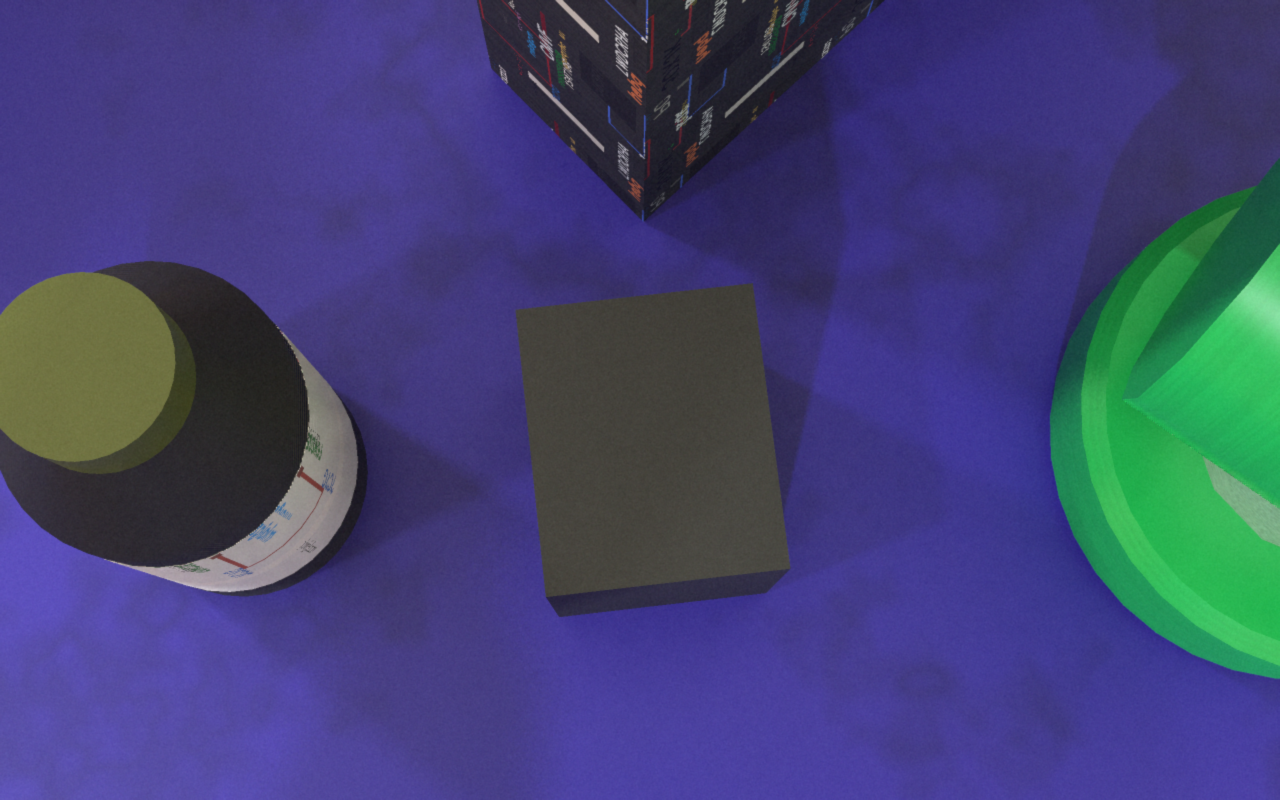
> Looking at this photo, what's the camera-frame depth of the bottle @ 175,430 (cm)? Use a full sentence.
Looking through the camera, the bottle @ 175,430 is about 27.6 centimetres away.
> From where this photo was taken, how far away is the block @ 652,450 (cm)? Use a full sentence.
The z-distance from the camera to the block @ 652,450 is 32.4 centimetres.
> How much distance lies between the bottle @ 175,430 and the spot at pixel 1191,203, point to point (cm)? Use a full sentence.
The distance separating the bottle @ 175,430 and the spot at pixel 1191,203 is roughly 24.0 centimetres.
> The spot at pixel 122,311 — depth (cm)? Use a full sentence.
Along the camera's viewing axis, the spot at pixel 122,311 is 26.8 centimetres out.
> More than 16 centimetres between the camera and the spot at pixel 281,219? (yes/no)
Yes.
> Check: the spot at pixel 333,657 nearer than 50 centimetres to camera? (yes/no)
Yes.
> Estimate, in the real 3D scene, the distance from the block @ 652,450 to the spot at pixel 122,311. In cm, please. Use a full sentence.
The 3D distance between the block @ 652,450 and the spot at pixel 122,311 comes to 10.3 centimetres.
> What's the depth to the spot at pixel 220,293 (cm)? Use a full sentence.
The image puts the spot at pixel 220,293 at a depth of 30.1 centimetres.
